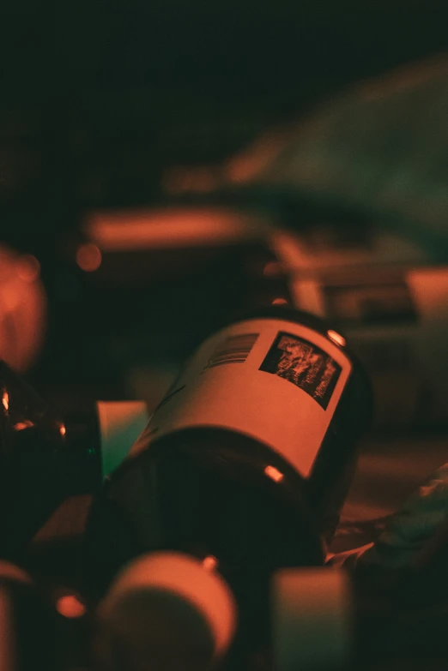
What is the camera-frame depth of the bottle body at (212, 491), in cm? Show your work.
Edge pixels: (365, 373), (218, 668)
Real size across the line of sight ≈ 10.2 cm
Size in the image = sqrt((365 - 218)^2 + (668 - 373)^2) = 330 px
Focal length ≈ 1870 px
Distance = focal length * real size / size in the image = 1870 * 10.2 / 330 = 57.8 cm
